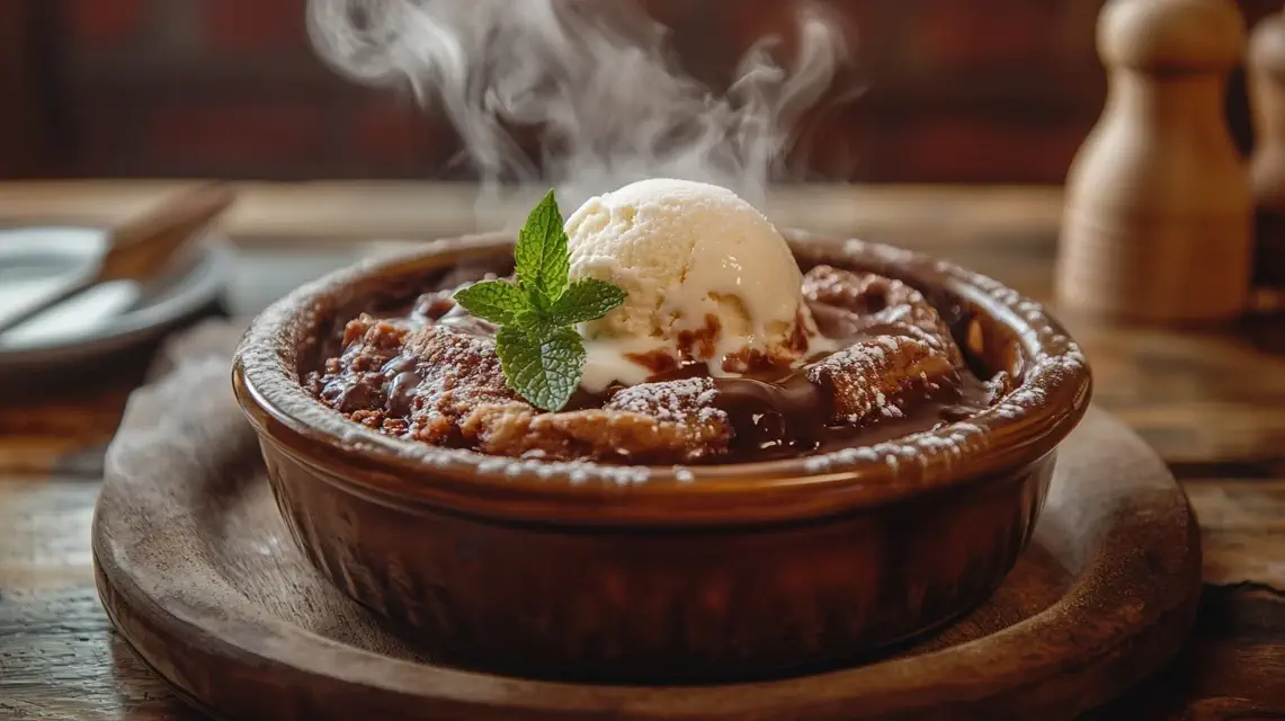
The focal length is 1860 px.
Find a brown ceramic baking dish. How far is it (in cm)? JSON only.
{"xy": [665, 523], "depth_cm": 32.1}
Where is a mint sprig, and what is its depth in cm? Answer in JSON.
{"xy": [540, 311], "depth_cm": 39.0}
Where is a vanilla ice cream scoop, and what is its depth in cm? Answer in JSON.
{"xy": [685, 282], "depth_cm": 40.1}
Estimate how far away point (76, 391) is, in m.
0.516
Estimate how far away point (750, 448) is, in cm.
35.8
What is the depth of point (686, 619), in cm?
33.1
